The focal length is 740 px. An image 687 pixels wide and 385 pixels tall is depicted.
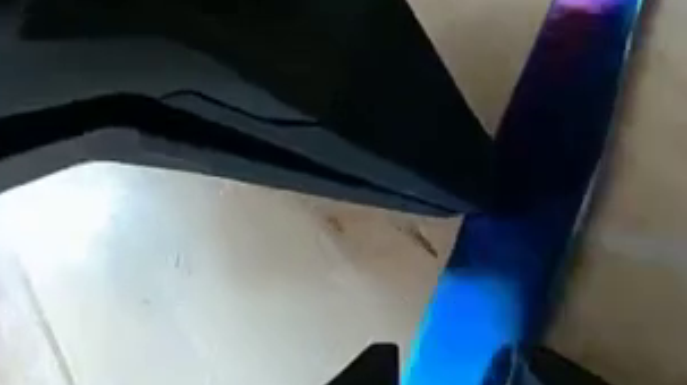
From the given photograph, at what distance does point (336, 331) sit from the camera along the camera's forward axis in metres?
0.135

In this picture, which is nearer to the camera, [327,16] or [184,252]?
[327,16]

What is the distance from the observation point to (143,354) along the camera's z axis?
0.573 feet

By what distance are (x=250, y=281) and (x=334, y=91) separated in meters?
0.066

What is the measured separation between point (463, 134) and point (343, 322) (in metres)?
0.044

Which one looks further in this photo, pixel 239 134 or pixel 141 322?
pixel 141 322

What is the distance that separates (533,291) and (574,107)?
0.029 meters

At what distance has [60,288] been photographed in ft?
0.678

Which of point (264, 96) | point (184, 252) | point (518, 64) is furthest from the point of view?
point (184, 252)

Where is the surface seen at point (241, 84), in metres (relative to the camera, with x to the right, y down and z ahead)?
(-0.012, -0.013, 0.092)

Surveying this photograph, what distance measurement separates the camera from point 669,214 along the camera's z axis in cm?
9.9

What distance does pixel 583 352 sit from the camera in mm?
103

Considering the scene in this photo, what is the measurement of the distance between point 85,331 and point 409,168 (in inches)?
4.84

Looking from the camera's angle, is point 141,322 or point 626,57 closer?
point 626,57

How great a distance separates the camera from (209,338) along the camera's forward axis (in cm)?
16.0

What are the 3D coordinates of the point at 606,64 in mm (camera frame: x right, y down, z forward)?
(40, -19, 110)

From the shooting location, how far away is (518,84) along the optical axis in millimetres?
119

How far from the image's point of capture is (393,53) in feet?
0.344

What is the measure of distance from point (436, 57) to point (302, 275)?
0.055 metres

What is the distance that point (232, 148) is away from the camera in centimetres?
10.2

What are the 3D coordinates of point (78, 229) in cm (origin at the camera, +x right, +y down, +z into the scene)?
(-7.3, 1.1, 20.6)

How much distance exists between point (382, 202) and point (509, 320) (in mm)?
27

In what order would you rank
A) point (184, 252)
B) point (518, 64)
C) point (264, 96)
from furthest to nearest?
1. point (184, 252)
2. point (518, 64)
3. point (264, 96)
